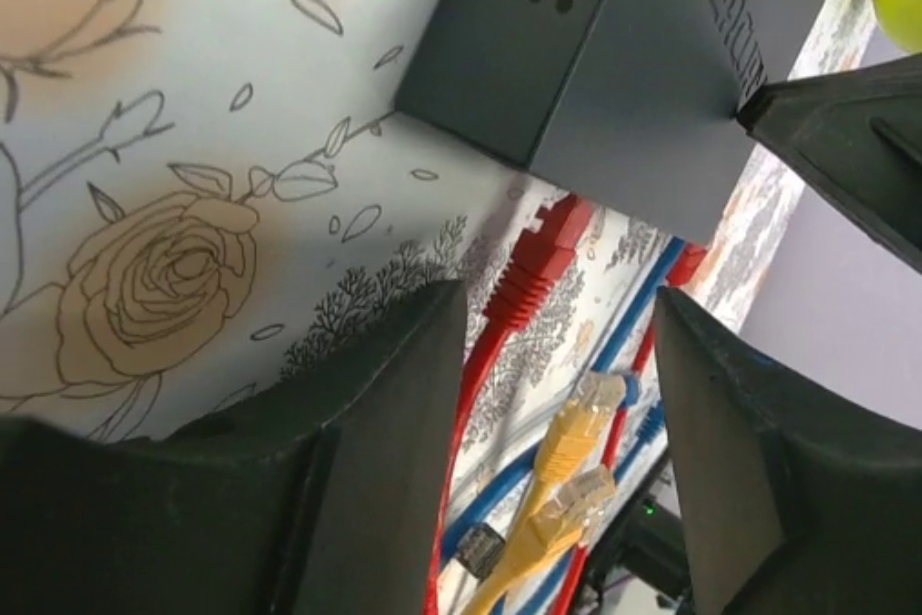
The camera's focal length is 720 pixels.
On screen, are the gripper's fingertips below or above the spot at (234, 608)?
above
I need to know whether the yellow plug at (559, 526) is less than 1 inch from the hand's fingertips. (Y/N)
N
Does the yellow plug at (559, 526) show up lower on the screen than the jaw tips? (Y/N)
Y
